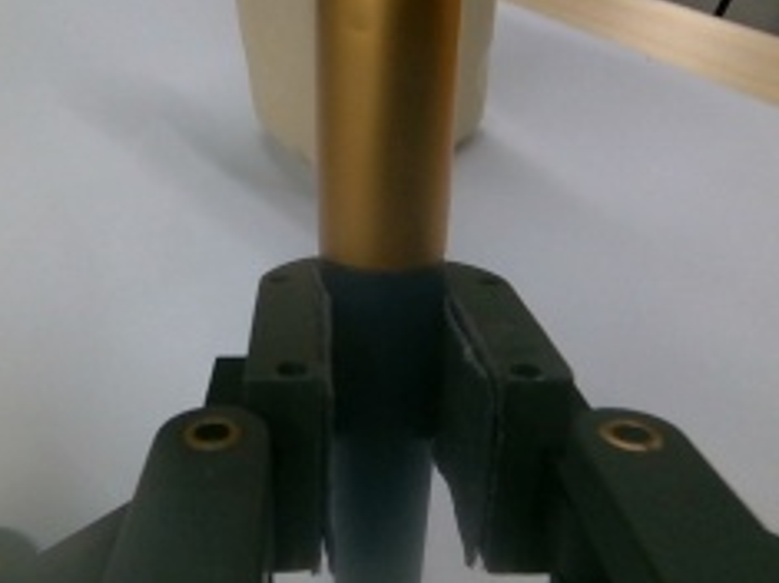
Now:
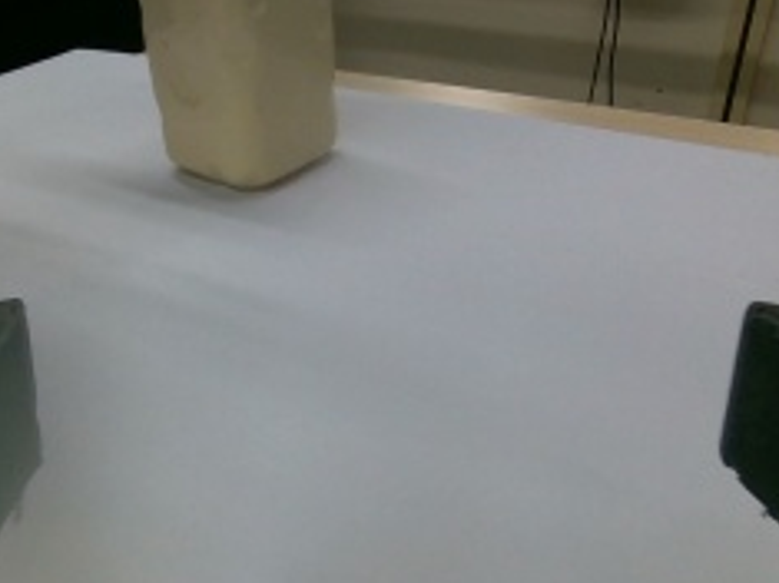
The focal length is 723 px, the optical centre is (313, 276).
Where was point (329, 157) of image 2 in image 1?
[472, 140]
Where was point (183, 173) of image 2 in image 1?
[272, 144]
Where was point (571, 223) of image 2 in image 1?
out of view
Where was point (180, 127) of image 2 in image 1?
[269, 89]
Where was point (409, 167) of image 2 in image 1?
[573, 180]
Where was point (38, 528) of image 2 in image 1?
out of view
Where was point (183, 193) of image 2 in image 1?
[265, 175]
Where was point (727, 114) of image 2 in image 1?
out of view
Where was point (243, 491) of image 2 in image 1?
out of view
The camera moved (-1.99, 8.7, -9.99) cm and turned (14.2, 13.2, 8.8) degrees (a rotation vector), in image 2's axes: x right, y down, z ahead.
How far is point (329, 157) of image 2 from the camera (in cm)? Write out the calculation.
Match in image 1: (472, 140)
Lens distortion: small
Corrected for the turn = (472, 140) rotated by (-14.2, -13.2, -8.8) degrees = (293, 313)
Parallax in y = 313 - 157 = 156 px
Pixels from centre = 313 - 276 = 37 px
Depth = (focal length × move down - pixels from centre × move ahead) / parallax = (723 × 8.7 - 37 × (-9.99)) / 156 = (6290.1 - (-369.63)) / 156 = 6659.73 / 156 = 42.7 cm
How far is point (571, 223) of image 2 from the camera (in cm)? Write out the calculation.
Match in image 1: out of view, so can't triangulate
Estimated depth ≈ 33.9 cm
